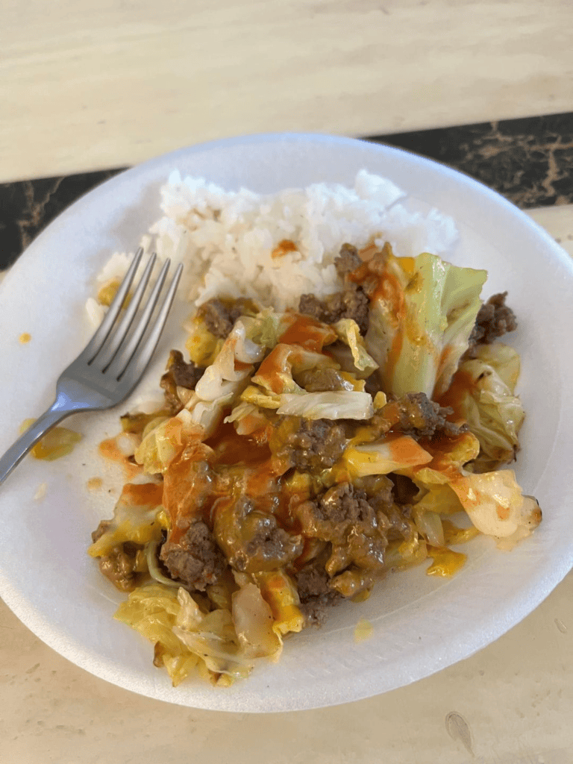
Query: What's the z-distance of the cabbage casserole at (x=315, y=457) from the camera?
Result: approx. 25.9 centimetres
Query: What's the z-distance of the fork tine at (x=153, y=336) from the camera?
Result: approx. 31.4 centimetres
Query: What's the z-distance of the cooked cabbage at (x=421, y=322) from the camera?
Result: approx. 27.9 centimetres
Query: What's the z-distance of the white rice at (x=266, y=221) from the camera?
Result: approx. 32.9 centimetres
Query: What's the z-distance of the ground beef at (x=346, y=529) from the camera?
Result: approx. 25.5 centimetres
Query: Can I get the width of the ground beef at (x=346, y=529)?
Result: approx. 3.0 centimetres
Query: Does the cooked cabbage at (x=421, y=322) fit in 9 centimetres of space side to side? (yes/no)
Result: yes
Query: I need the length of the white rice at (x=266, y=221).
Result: approx. 14.2 centimetres
